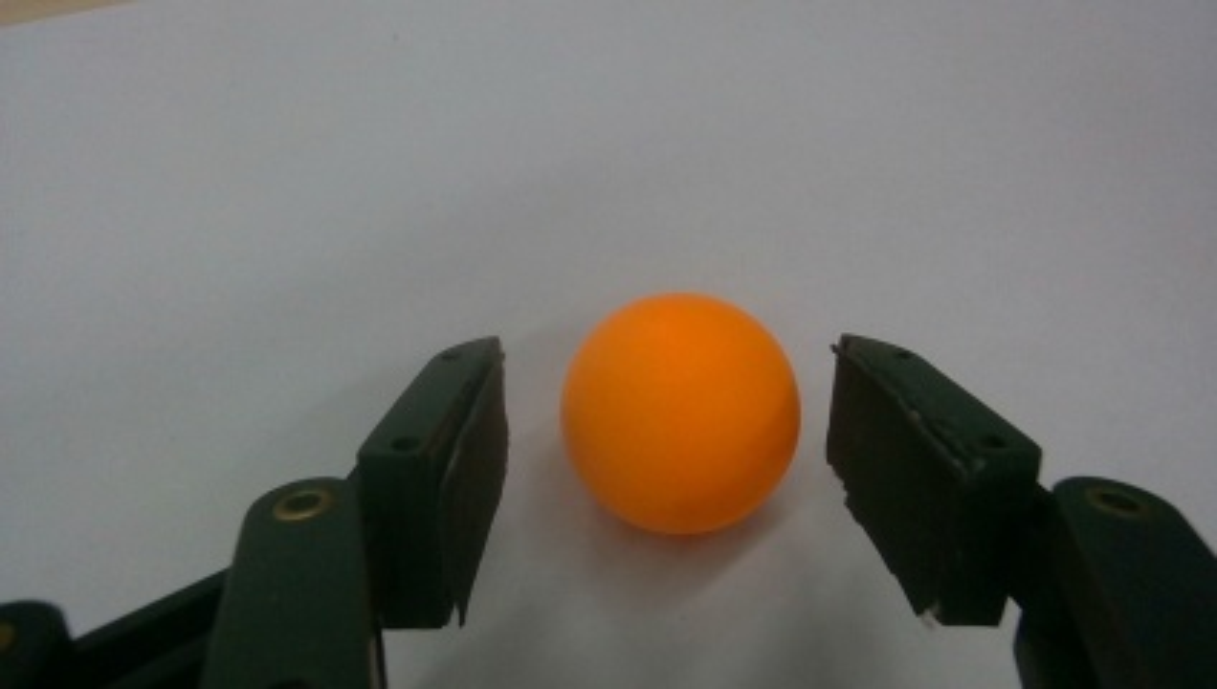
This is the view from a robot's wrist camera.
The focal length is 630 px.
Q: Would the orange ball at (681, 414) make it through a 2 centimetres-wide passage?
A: No
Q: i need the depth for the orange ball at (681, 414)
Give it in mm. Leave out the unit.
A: 93
